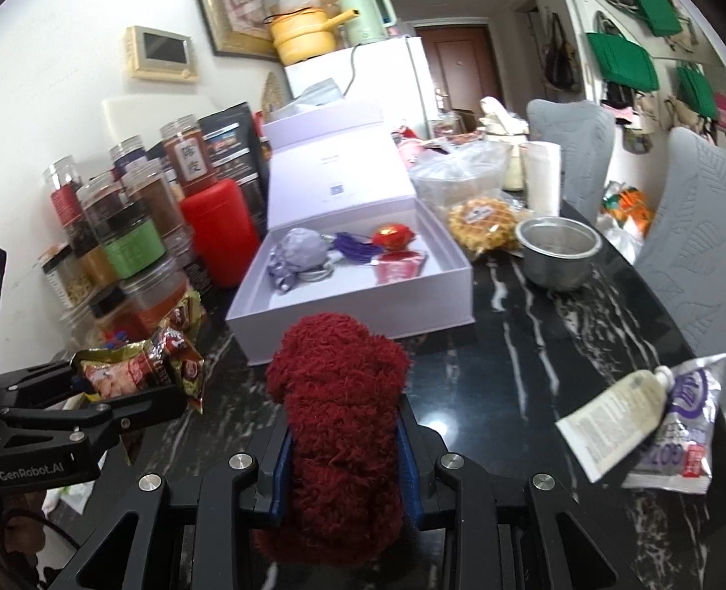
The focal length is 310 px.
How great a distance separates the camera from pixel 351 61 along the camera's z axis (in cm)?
88.0

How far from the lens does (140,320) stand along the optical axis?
0.307 m

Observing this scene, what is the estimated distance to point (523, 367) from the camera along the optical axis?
221 millimetres

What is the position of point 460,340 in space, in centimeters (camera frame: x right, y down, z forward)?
(8.6, 3.8, 26.2)

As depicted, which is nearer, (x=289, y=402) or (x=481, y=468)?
(x=481, y=468)

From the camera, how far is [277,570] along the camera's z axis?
0.126m

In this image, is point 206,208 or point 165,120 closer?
point 206,208

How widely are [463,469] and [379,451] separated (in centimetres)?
2.7

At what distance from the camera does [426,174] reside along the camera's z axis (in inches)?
15.99

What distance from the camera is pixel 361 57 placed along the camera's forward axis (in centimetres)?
87.3

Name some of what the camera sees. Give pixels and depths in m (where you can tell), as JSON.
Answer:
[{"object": "waffle bag", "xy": [484, 220], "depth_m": 0.351}, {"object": "open lilac gift box", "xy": [420, 301], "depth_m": 0.261}, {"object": "steel bowl", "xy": [557, 250]}, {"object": "purple tassel", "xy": [356, 248], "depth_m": 0.413}, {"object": "lilac pouch", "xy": [300, 255], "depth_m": 0.383}, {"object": "fluffy dark-red woolly ball", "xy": [341, 419], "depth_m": 0.085}]

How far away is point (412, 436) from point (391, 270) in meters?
0.279

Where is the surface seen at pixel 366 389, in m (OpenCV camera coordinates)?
(0.001, 0.029, 0.092)

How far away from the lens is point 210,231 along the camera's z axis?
1.277ft

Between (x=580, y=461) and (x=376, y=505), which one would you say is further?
(x=580, y=461)

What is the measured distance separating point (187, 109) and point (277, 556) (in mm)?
831

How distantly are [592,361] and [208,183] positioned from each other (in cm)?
50.0

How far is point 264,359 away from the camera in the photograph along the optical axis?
0.286 metres
